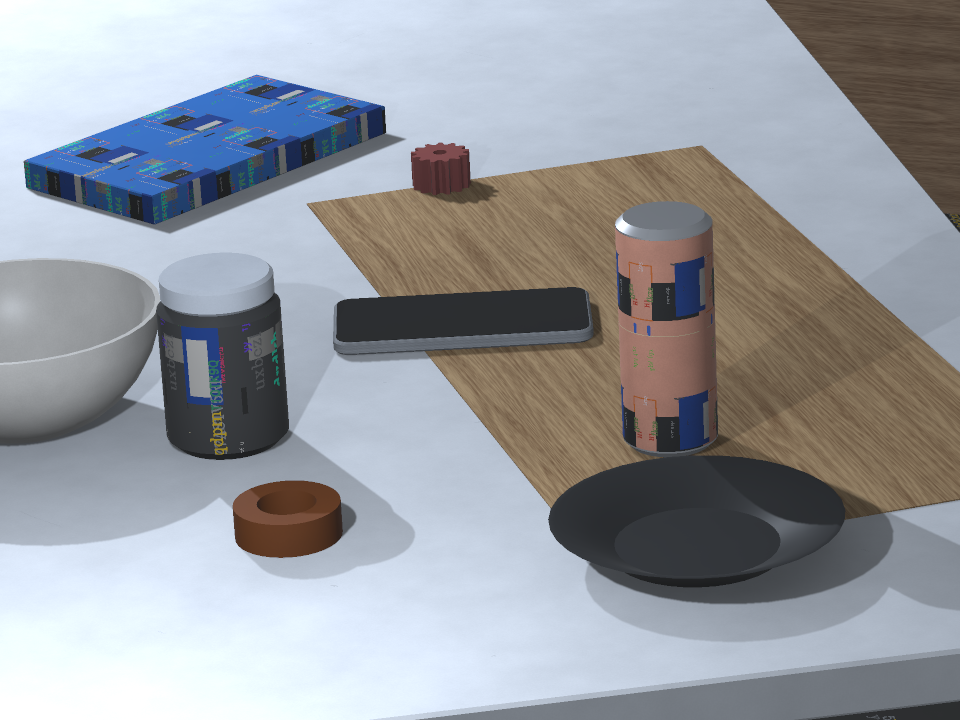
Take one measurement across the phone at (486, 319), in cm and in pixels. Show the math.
Physical size: about 15.4 cm
Edge pixels: (333, 327), (591, 314)
Size in pixels = sqrt((591 - 333)^2 + (327 - 314)^2) = 258 px
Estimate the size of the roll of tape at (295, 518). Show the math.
Physical size: about 5.7 cm
Edge pixels: (234, 523), (341, 515)
Size in pixels = sqrt((341 - 234)^2 + (523 - 515)^2) = 107 px
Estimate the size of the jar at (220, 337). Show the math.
Physical size: about 11.6 cm
Edge pixels: (214, 253), (229, 458)
Size in pixels = sqrt((229 - 214)^2 + (458 - 253)^2) = 206 px
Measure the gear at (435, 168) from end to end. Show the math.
Physical size: about 3.7 cm
Edge pixels: (412, 170), (469, 167)
Size in pixels = sqrt((469 - 412)^2 + (170 - 167)^2) = 57 px
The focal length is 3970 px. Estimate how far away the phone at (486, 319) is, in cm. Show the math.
Distance from the camera = focal length * physical size / size in pixels = 3970 * 15.4 / 258 = 237.0 cm
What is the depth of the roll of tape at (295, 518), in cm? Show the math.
Distance from the camera = focal length * physical size / size in pixels = 3970 * 5.7 / 107 = 211.5 cm
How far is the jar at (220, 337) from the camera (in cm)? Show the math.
Distance from the camera = focal length * physical size / size in pixels = 3970 * 11.6 / 206 = 223.6 cm
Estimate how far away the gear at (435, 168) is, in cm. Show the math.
Distance from the camera = focal length * physical size / size in pixels = 3970 * 3.7 / 57 = 257.7 cm
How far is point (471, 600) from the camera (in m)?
2.036
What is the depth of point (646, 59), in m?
2.854
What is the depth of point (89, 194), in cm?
261.5
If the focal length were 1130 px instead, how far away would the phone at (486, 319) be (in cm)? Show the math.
Distance from the camera = focal length * physical size / size in pixels = 1130 * 15.4 / 258 = 67.4 cm
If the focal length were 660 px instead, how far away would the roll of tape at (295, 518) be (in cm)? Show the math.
Distance from the camera = focal length * physical size / size in pixels = 660 * 5.7 / 107 = 35.2 cm
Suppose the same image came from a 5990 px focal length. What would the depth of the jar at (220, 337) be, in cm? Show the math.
Distance from the camera = focal length * physical size / size in pixels = 5990 * 11.6 / 206 = 337.3 cm
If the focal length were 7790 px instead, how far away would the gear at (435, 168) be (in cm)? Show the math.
Distance from the camera = focal length * physical size / size in pixels = 7790 * 3.7 / 57 = 505.7 cm
